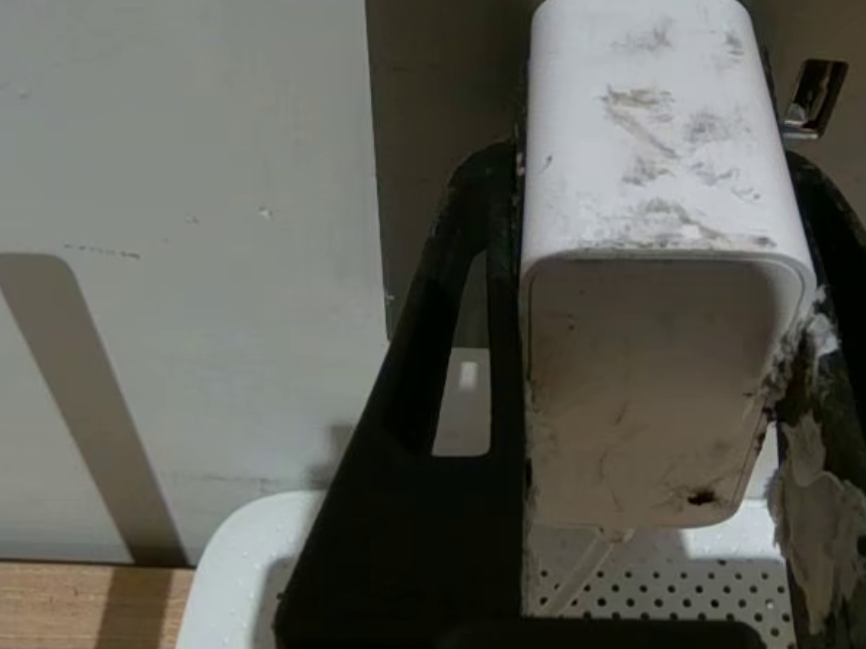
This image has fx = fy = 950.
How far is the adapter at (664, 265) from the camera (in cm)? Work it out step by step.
True size ≈ 2.8 cm
Opposite edges: (520, 273), (810, 257)
Apparent size = √((810 − 520)² + (273 − 257)²) = 290 px
Distance = focal length × true size ÷ apparent size = 950 × 2.8 ÷ 290 = 9.2 cm
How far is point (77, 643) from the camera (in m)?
0.23
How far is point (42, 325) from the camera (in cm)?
18.1
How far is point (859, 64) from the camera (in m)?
0.13
